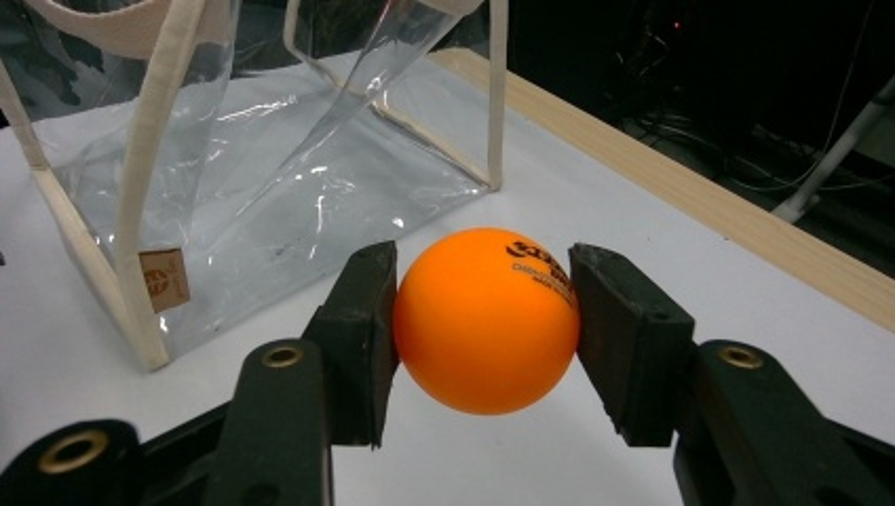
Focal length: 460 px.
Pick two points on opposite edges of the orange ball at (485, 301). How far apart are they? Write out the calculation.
Physical size ≈ 3.7 cm
Edge pixels: (485, 228), (485, 414)
Size in pixels = 414 - 228 = 186 px
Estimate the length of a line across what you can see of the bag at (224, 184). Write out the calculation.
Physical size ≈ 31.4 cm
Edge pixels: (39, 184), (499, 184)
Size in pixels = 499 - 39 = 460 px
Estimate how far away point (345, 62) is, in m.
0.475
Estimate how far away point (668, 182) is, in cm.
41.2
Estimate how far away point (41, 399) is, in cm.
20.8
